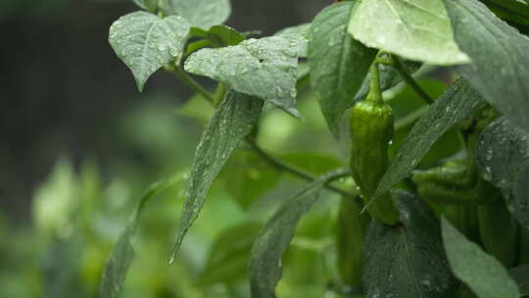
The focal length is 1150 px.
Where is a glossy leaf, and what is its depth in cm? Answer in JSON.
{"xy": [216, 152], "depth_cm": 55.5}
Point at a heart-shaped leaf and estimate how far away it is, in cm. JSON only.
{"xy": [148, 42], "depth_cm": 56.8}
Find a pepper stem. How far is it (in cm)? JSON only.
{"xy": [374, 85], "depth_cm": 57.1}
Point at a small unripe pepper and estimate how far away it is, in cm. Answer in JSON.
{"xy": [371, 150], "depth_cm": 58.0}
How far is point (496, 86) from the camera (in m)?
0.488
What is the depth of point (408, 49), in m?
0.492
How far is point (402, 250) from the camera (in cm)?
61.4
